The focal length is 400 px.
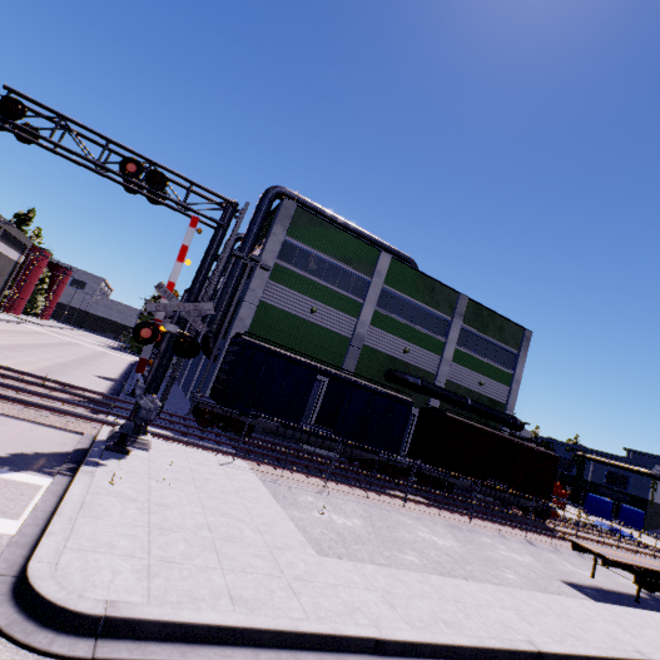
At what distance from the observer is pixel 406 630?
7275 mm

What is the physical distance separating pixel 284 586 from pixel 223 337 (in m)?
20.1

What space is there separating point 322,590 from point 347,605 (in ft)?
1.78

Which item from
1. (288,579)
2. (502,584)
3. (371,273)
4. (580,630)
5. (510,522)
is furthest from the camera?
(371,273)

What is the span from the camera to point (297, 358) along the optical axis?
2143 cm

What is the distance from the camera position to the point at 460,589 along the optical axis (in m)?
10.3

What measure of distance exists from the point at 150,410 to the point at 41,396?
257 inches

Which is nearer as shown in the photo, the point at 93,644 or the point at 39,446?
the point at 93,644

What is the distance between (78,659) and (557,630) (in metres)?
10.3

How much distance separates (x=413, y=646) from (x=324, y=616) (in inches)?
64.9

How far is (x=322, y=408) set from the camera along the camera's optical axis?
82.6 ft

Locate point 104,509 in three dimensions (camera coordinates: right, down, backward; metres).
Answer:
(-4.39, 3.49, -8.18)

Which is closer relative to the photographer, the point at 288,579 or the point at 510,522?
the point at 288,579

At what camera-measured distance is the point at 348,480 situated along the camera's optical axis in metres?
20.4

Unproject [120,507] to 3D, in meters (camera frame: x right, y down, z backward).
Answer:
(-4.22, 3.59, -8.48)

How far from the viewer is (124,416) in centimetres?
1692

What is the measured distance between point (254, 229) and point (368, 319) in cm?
1007

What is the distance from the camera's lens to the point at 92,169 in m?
13.6

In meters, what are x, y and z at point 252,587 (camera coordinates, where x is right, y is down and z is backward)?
(-1.30, 4.37, -7.06)

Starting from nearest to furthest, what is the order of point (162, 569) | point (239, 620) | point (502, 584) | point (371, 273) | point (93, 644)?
point (93, 644) < point (239, 620) < point (162, 569) < point (502, 584) < point (371, 273)

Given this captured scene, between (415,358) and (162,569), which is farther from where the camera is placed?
(415,358)

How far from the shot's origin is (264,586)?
7233mm

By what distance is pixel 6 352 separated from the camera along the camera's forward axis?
26039mm
